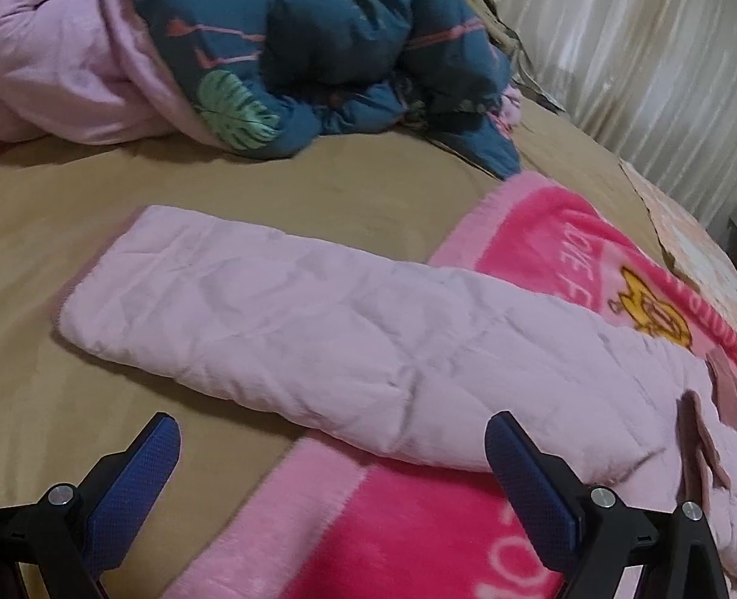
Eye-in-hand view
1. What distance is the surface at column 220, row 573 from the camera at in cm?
Approx. 13.6 centimetres.
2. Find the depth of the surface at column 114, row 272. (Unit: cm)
Approx. 22.1 centimetres.
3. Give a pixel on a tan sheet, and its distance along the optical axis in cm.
column 25, row 364, 17.0 centimetres
